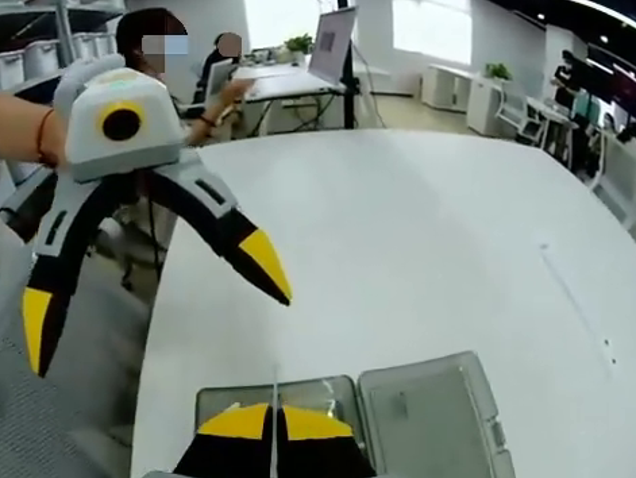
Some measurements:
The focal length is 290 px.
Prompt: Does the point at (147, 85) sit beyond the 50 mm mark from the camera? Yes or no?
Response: yes

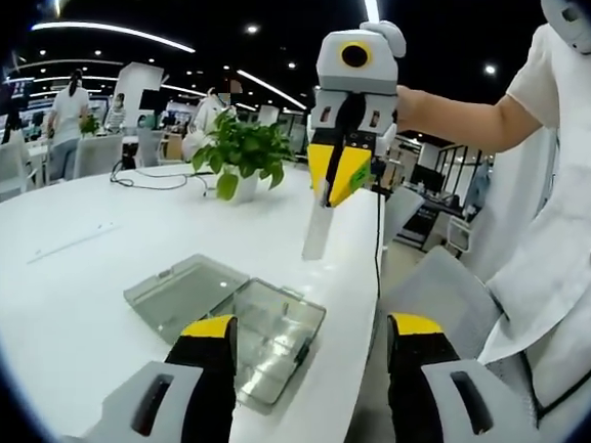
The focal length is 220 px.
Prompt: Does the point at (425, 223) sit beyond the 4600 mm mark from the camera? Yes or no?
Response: no

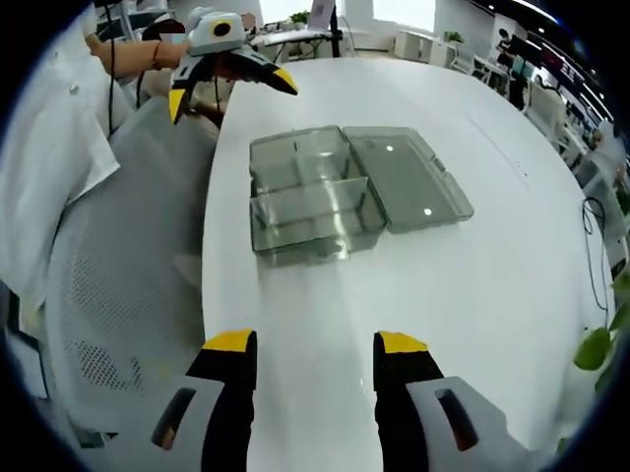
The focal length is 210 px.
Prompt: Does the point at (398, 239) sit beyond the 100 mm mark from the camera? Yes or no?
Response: yes

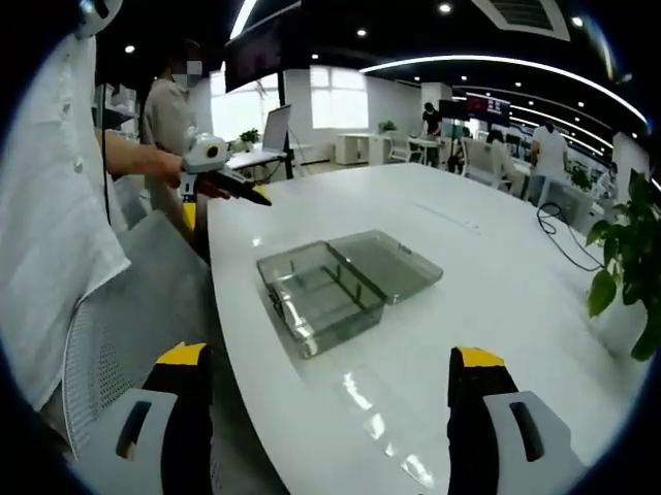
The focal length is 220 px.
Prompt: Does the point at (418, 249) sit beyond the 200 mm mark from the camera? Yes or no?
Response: yes

